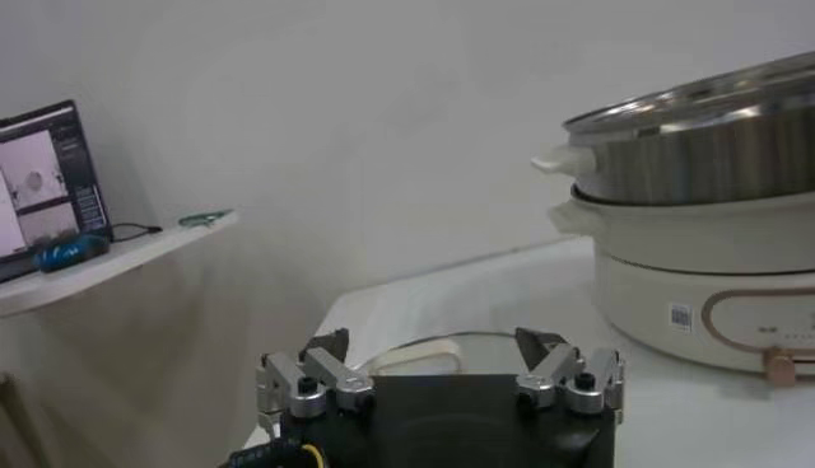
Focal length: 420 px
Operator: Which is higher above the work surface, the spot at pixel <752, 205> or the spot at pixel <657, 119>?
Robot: It's the spot at pixel <657, 119>.
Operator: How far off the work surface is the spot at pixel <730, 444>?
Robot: It's 0.0 centimeters up.
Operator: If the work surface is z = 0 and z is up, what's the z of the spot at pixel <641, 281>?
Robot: Its height is 7.7 centimeters.
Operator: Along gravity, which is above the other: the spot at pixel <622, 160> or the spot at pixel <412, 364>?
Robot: It's the spot at pixel <622, 160>.
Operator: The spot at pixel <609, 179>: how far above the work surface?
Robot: Its height is 17.0 centimeters.
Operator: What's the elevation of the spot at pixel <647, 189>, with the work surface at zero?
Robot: Its height is 16.2 centimeters.
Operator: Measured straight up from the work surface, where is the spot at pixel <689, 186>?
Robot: Its height is 16.3 centimeters.
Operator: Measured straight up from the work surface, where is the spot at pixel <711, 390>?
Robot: Its height is 0.0 centimeters.
